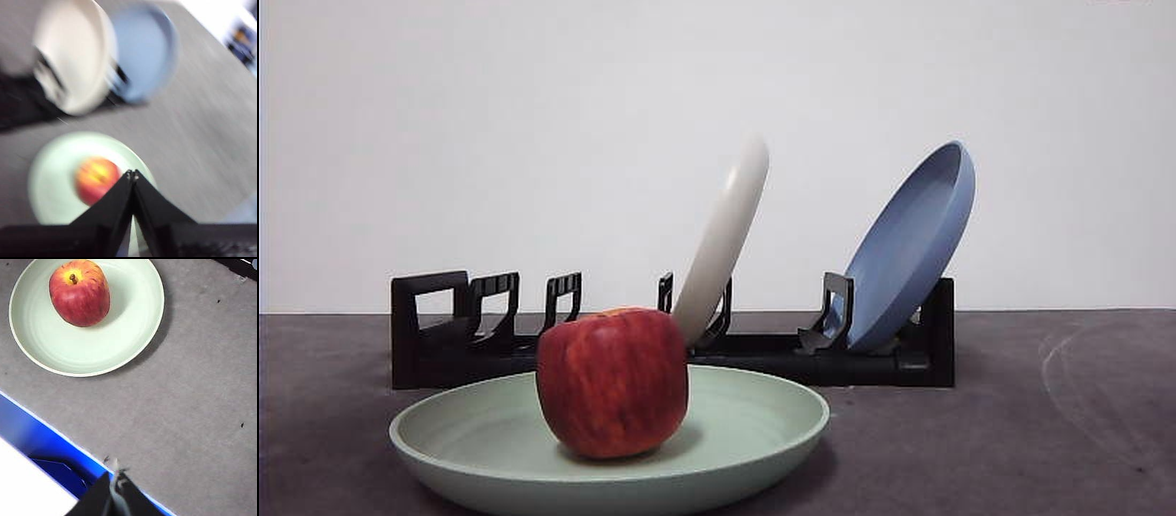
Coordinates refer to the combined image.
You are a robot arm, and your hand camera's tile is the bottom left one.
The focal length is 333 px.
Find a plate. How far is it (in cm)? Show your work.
Location: (124, 321)
Edges: (9, 308), (164, 308)
Apparent size = 164 − 9 = 155 px
True size ≈ 19.9 cm
Distance = focal length × true size ÷ apparent size = 333 × 19.9 ÷ 155 = 42.8 cm
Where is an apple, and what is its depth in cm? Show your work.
Location: (79, 293)
Edges: (54, 306), (106, 280)
Apparent size = √((106 − 54)² + (306 − 280)²) = 58 px
True size ≈ 6.8 cm
Distance = focal length × true size ÷ apparent size = 333 × 6.8 ÷ 58 = 39.0 cm
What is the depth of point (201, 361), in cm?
41.4
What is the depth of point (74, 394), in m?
0.42
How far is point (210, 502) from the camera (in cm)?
37.0
